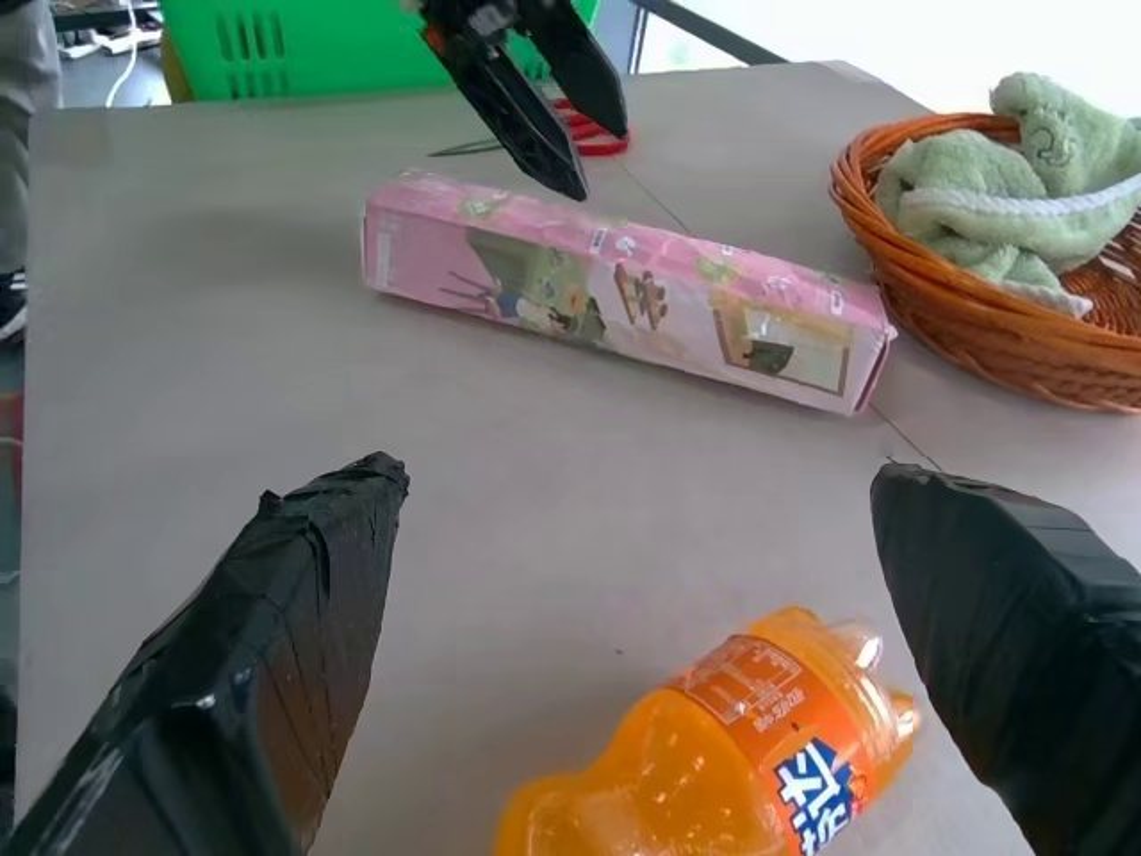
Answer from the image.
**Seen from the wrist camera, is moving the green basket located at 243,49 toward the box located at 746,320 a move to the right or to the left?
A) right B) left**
A) right

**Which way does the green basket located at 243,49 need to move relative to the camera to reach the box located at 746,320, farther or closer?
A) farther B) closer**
B) closer

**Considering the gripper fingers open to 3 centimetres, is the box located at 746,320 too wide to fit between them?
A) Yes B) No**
A) Yes

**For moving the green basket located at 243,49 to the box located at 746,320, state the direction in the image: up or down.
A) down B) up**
A) down

